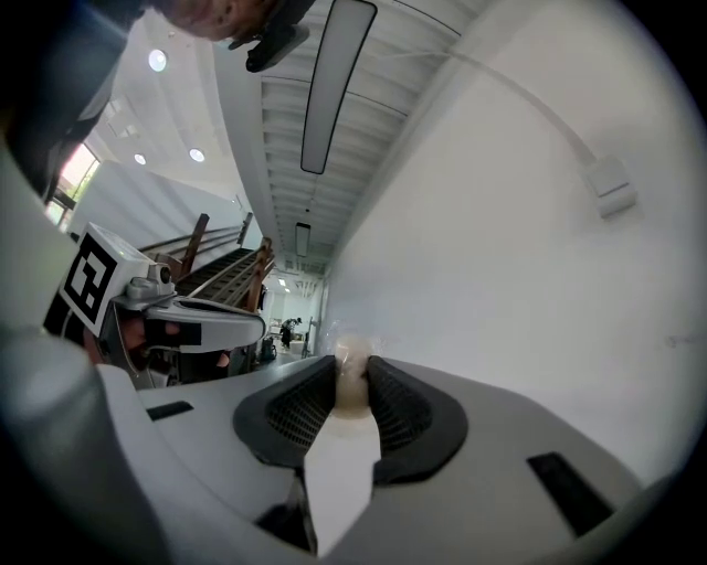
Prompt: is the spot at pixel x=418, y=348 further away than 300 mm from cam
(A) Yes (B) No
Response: (A)

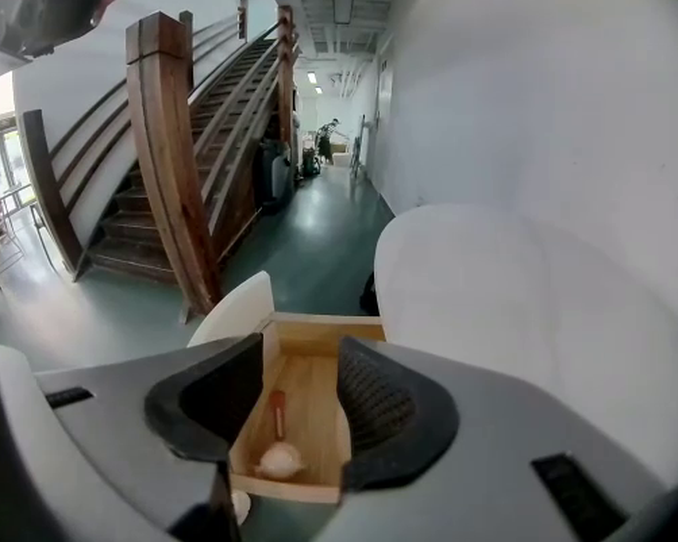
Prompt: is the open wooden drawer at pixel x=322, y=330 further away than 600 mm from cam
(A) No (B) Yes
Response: (A)

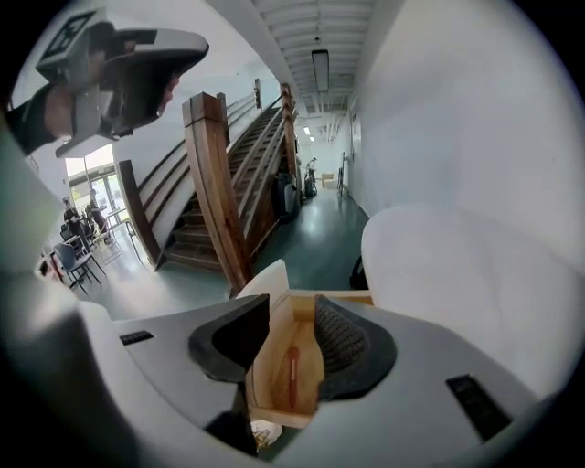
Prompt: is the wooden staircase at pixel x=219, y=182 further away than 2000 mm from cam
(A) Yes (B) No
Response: (B)

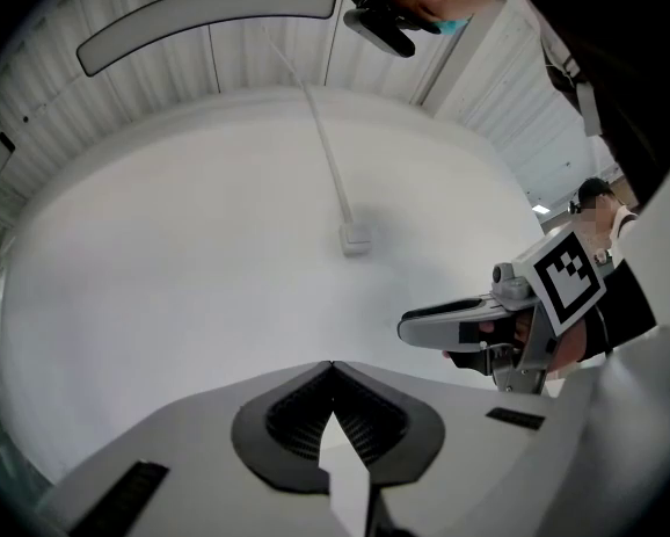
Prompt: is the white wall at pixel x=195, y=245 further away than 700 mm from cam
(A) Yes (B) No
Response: (B)

